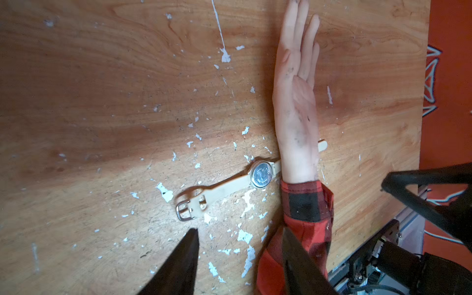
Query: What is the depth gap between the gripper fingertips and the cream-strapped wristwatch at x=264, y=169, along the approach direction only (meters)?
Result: 0.102 m
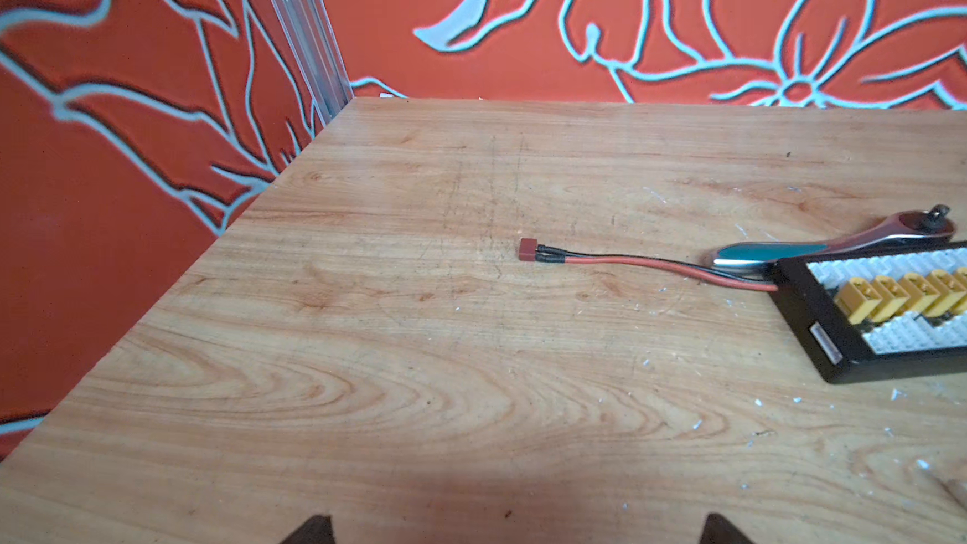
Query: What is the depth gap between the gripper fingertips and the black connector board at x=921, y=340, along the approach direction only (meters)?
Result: 0.089 m
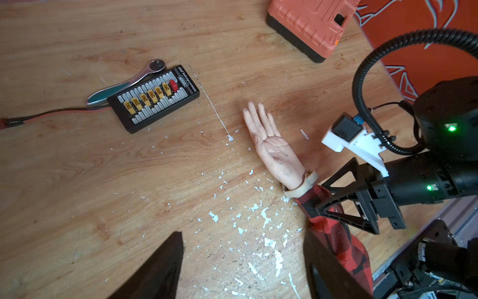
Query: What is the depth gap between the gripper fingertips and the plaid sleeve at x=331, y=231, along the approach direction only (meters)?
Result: 0.134 m
